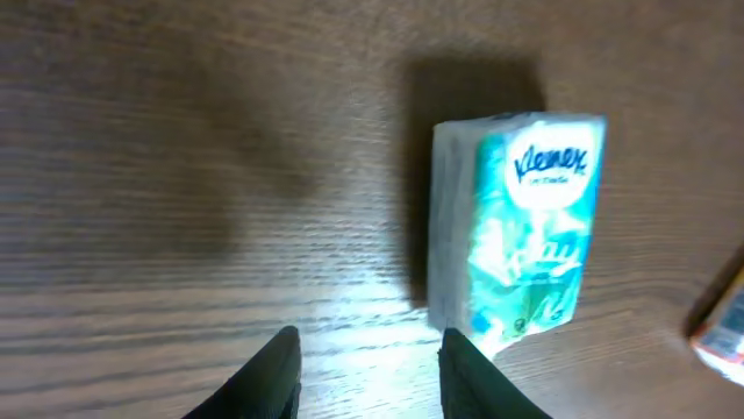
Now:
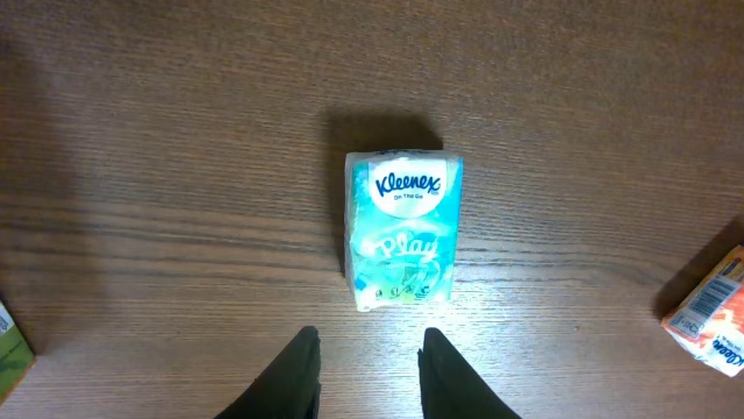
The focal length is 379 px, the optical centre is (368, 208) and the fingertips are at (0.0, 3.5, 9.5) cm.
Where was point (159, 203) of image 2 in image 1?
[89, 284]
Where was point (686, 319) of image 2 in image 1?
[721, 338]
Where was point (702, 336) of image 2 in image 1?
[739, 356]
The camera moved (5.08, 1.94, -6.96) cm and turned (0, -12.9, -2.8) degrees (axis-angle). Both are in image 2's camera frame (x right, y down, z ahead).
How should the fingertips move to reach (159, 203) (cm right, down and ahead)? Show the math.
In image 1: (89, 284)
Lens distortion: small
Corrected for the turn = (89, 284) rotated by (0, 12.9, 2.8) degrees = (201, 265)
Shift in y = 265 - 203 = 62 px
Pixels from centre = 265 - 208 = 57 px
Depth = (focal length * move down - pixels from centre * move ahead) / shift = (379 * 1.94 - 57 * (-6.96)) / 62 = (735.26 - (-396.72)) / 62 = 1131.98 / 62 = 18.3 cm
Right of the camera = (x - centre x) * depth / focal length = (159 - 368) * 18.3 / 379 = -10.1 cm
Down from the camera = (y - centre y) * depth / focal length = (203 - 208) * 18.3 / 379 = -0.2 cm
From the fingertips = (right, down, depth) - fingertips = (-10.1, -0.2, 18.3) - (0.0, 3.5, 9.5) = (-10.1, -3.7, 8.8) cm
If I closed now, would that point be between the fingertips? no
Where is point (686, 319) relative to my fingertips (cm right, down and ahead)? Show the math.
In image 1: (721, 338)
Lens distortion: small
Corrected for the turn = (721, 338) rotated by (0, 12.9, 2.8) degrees = (917, 402)
Shift in x = 917 - 686 = 231 px
Pixels from centre = 917 - 368 = 549 px
Depth = (focal length * move right - pixels from centre * move ahead) / shift = (379 * 5.08 - 549 * (-6.96)) / 231 = (1925.32 - (-3821.04)) / 231 = 5746.36 / 231 = 24.9 cm
Right of the camera ~ 21.2 cm
Down from the camera ~ 7.4 cm
From the fingertips = (right, down, depth) - fingertips = (21.2, 7.4, 24.9) - (0.0, 3.5, 9.5) = (21.2, 3.9, 15.4) cm
If I closed now, would that point be between the fingertips? no
